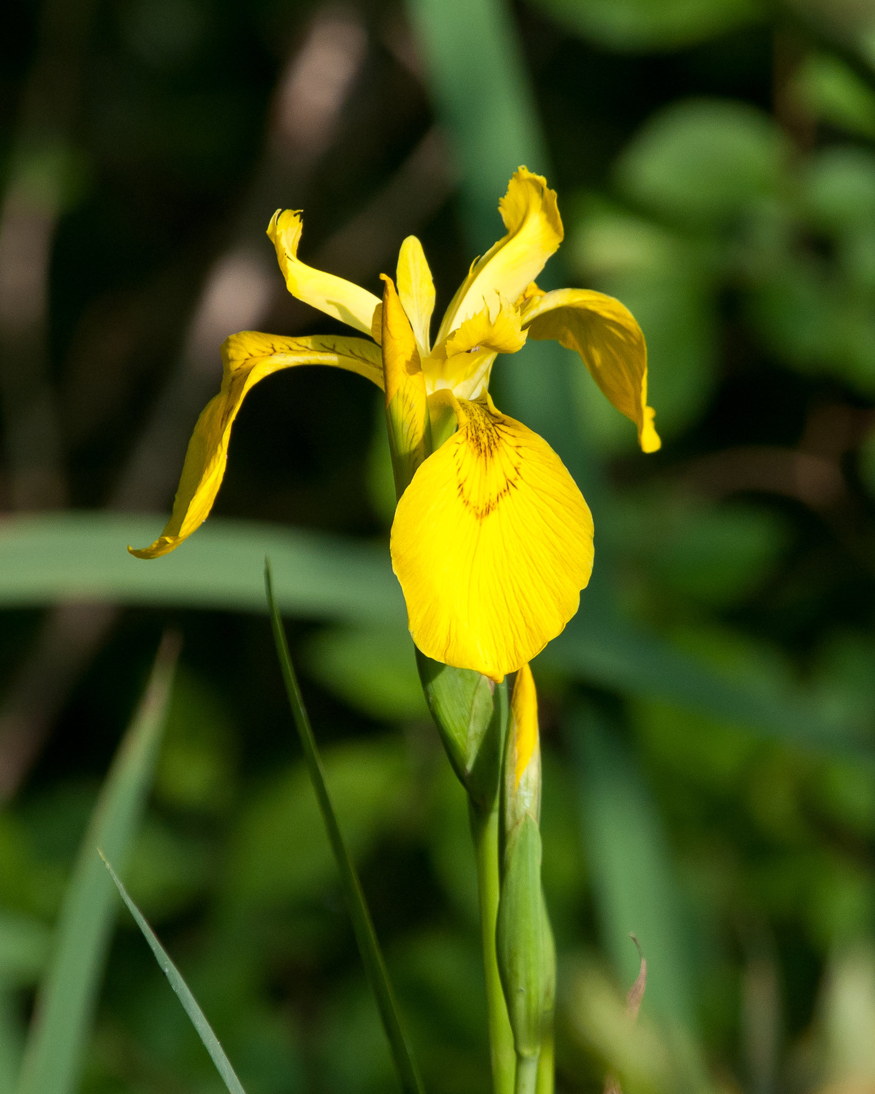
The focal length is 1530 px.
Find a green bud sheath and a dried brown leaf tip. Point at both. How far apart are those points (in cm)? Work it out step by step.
Green bud sheath: at (526, 941), depth: about 28.2 cm
Dried brown leaf tip: at (638, 985), depth: about 28.5 cm
Gap in the image plane: about 2.3 cm
Depth gap = 28.5 - 28.2 = 0.3 cm
Straight-line distance = sqrt(gap in the image plane^2 + depth gap^2) = sqrt(2.3^2 + 0.3^2) = 2.3 cm
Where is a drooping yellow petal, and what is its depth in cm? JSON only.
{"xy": [491, 545], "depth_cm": 28.2}
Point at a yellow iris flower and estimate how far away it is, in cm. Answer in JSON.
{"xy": [439, 399], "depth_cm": 29.9}
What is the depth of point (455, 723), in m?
0.29
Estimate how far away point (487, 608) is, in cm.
27.0
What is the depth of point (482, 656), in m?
0.27
